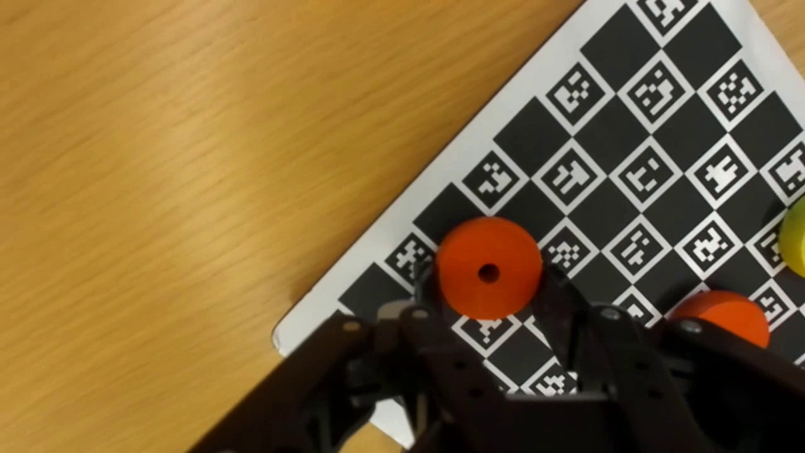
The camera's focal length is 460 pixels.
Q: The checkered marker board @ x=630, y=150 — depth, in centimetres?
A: 16.3 cm
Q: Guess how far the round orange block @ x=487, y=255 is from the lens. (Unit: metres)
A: 0.160 m
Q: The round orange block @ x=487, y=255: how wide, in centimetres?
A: 3.7 cm
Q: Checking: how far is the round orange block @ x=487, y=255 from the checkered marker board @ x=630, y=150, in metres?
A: 0.063 m
